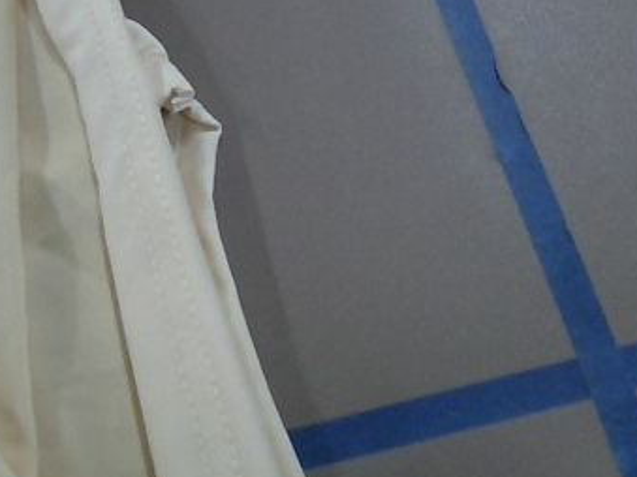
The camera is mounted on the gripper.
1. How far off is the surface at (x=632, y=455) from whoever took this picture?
~0.202 m
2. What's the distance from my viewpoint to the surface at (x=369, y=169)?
~0.233 m
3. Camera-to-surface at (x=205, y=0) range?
~0.256 m
